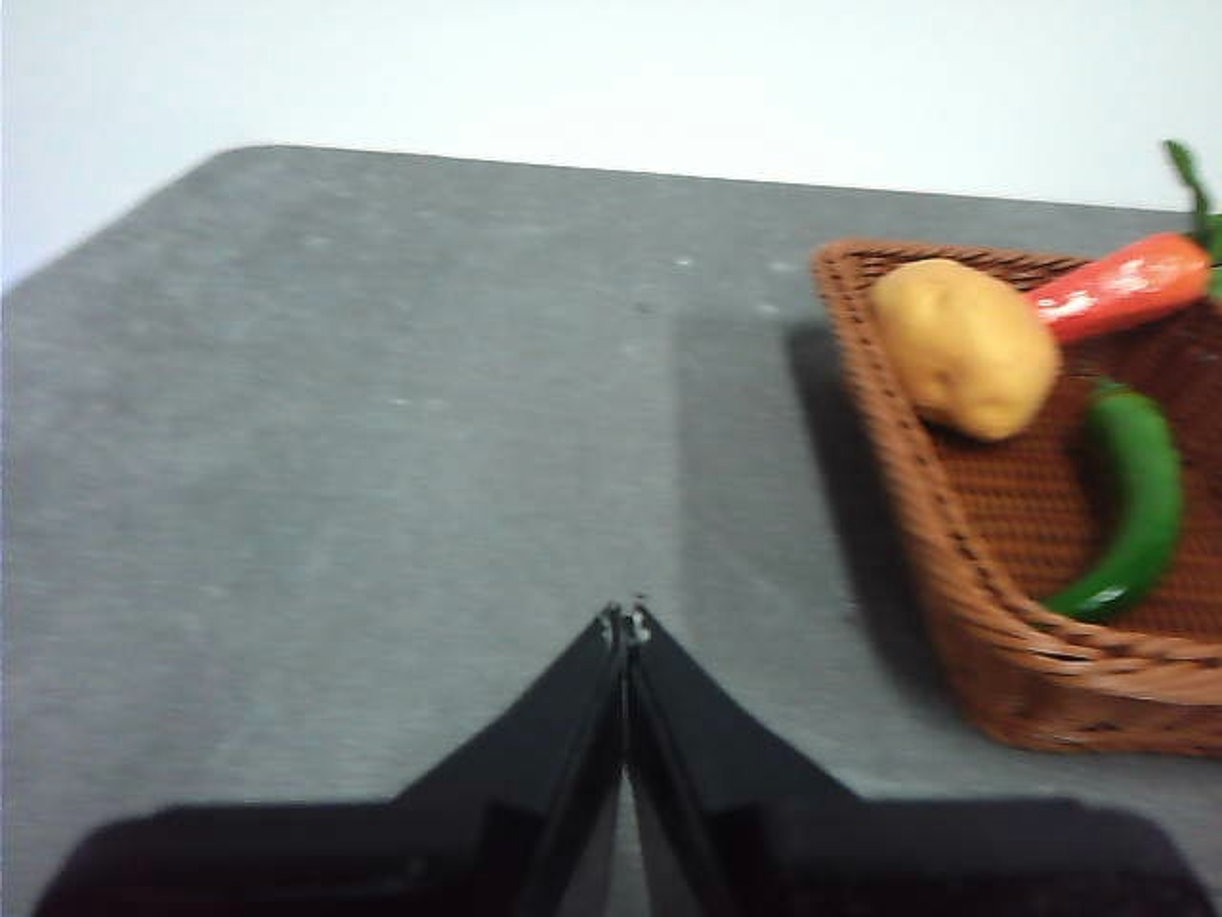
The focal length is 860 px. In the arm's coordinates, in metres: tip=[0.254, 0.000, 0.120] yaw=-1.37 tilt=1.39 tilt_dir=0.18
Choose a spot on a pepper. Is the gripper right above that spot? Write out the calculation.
Pepper: pixel (1140, 501)
Where the gripper would land: below the image
Error right in the image: about 0.195 m
Error up in the image: about 0.163 m
Image right, in the arm's axes = (cos(yaw), sin(yaw)) = (cos(-1.37), sin(-1.37)) = (0.199, -0.980)
Image up, in the arm's axes = (-sin(yaw), cos(yaw)) = (0.980, 0.199)
Move = error right * image right + error up * image up = 0.195 * (0.199, -0.980) + 0.163 * (0.980, 0.199) = (0.199, -0.159) m
Target = tip + move = (0.254, 0.000) + (0.199, -0.159) = (0.453, -0.159) m
Distance to move = sqrt(0.199^2 + (-0.159)^2) = 0.255 m
Lined up (within 0.02 m)? 0.255 >= 0.02, so no
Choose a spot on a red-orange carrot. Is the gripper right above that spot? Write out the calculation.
Red-orange carrot: pixel (1125, 285)
Where the gripper would land: below the image
Error right in the image: about 0.239 m
Error up in the image: about 0.290 m
Image right, in the arm's axes = (cos(yaw), sin(yaw)) = (cos(-1.37), sin(-1.37)) = (0.199, -0.980)
Image up, in the arm's axes = (-sin(yaw), cos(yaw)) = (0.980, 0.199)
Move = error right * image right + error up * image up = 0.239 * (0.199, -0.980) + 0.290 * (0.980, 0.199) = (0.332, -0.177) m
Target = tip + move = (0.254, 0.000) + (0.332, -0.177) = (0.586, -0.177) m
Distance to move = sqrt(0.332^2 + (-0.177)^2) = 0.376 m
Lined up (within 0.02 m)? 0.376 >= 0.02, so no
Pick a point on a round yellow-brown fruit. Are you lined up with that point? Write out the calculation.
Round yellow-brown fruit: pixel (972, 344)
Where the gripper would land: below the image
Error right in the image: about 0.148 m
Error up in the image: about 0.229 m
Image right, in the arm's axes = (cos(yaw), sin(yaw)) = (cos(-1.37), sin(-1.37)) = (0.199, -0.980)
Image up, in the arm's axes = (-sin(yaw), cos(yaw)) = (0.980, 0.199)
Move = error right * image right + error up * image up = 0.148 * (0.199, -0.980) + 0.229 * (0.980, 0.199) = (0.254, -0.099) m
Target = tip + move = (0.254, 0.000) + (0.254, -0.099) = (0.508, -0.099) m
Distance to move = sqrt(0.254^2 + (-0.099)^2) = 0.273 m
Lined up (within 0.02 m)? 0.273 >= 0.02, so no
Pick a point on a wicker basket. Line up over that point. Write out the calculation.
Wicker basket: pixel (917, 554)
Where the gripper would land: below the image
Error right in the image: about 0.090 m
Error up in the image: about 0.101 m
Image right, in the arm's axes = (cos(yaw), sin(yaw)) = (cos(-1.37), sin(-1.37)) = (0.199, -0.980)
Image up, in the arm's axes = (-sin(yaw), cos(yaw)) = (0.980, 0.199)
Move = error right * image right + error up * image up = 0.090 * (0.199, -0.980) + 0.101 * (0.980, 0.199) = (0.117, -0.068) m
Target = tip + move = (0.254, 0.000) + (0.117, -0.068) = (0.371, -0.068) m
Distance to move = sqrt(0.117^2 + (-0.068)^2) = 0.135 m
Lined up before moving (within 0.02 m)? 0.135 >= 0.02, so no
